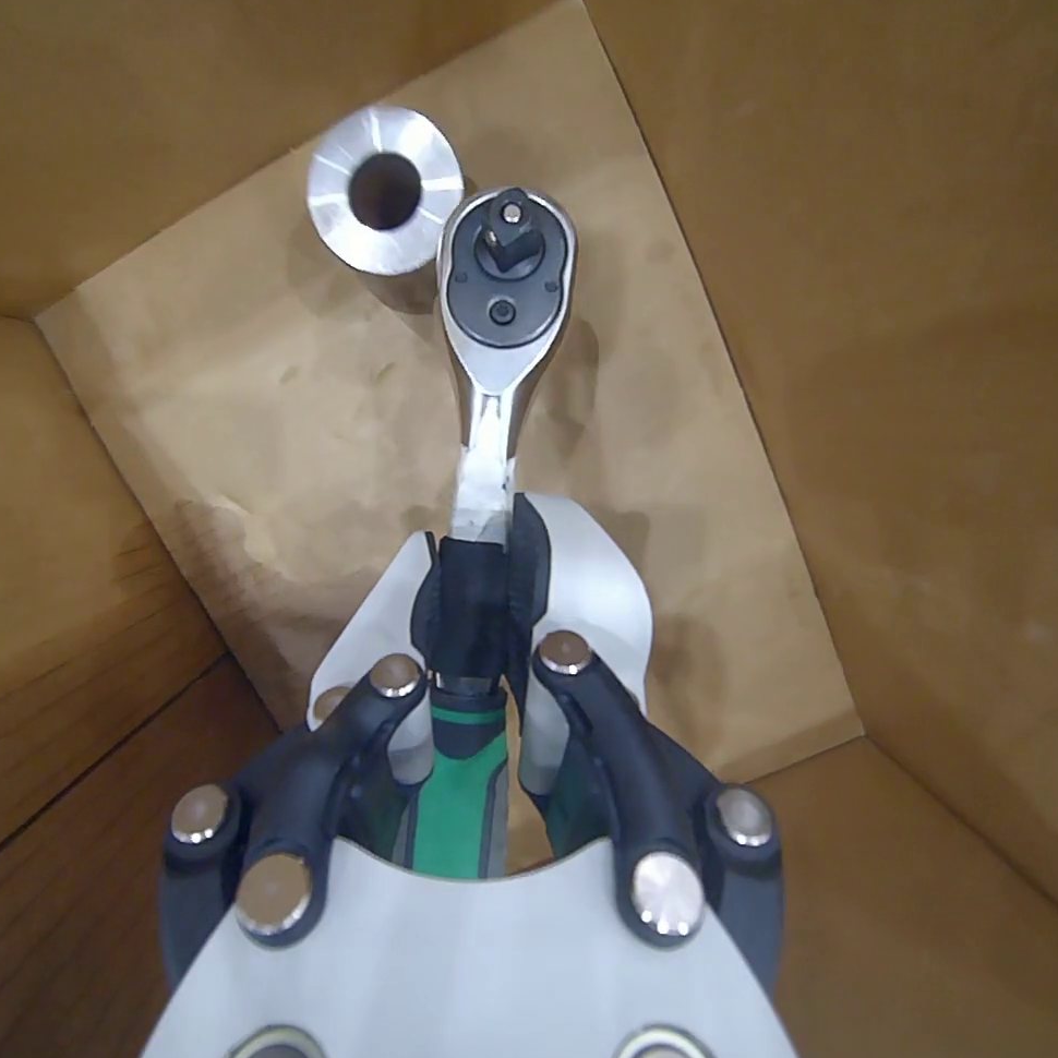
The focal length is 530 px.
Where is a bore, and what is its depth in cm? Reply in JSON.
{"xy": [382, 201], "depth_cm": 14.6}
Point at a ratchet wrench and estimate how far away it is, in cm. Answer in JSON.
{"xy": [503, 295], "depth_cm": 11.0}
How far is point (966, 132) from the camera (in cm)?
6.9
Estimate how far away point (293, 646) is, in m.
0.211
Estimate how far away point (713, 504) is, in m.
0.193
